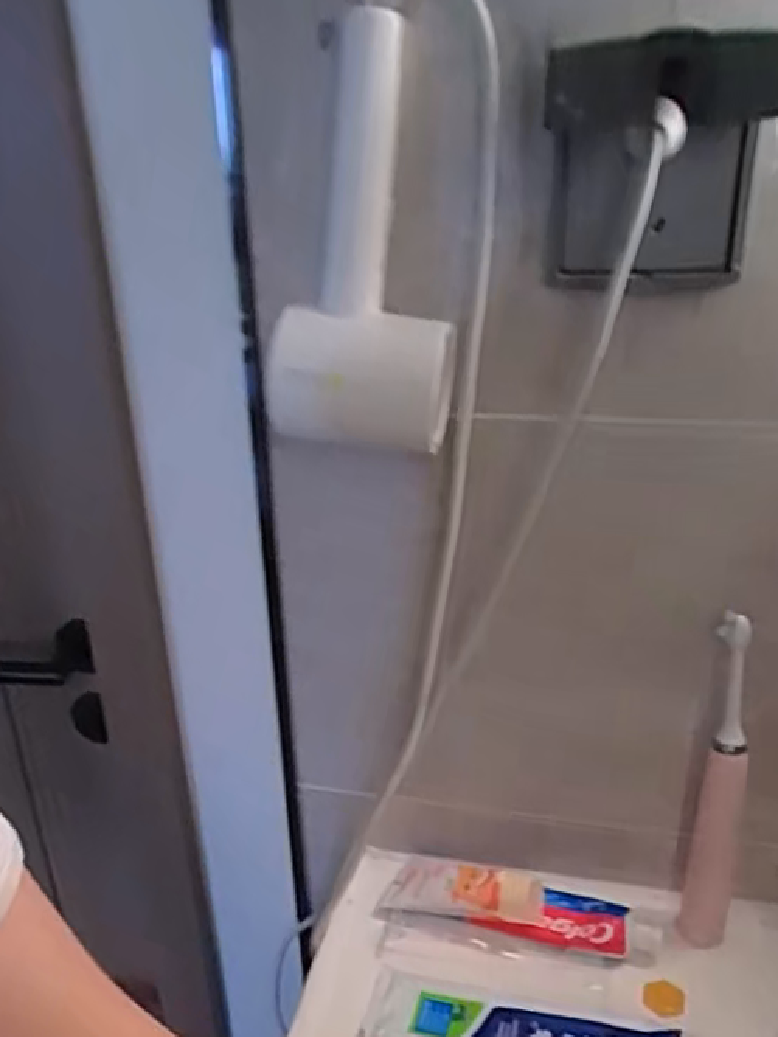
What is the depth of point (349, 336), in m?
0.439
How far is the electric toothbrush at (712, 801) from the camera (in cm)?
58.4
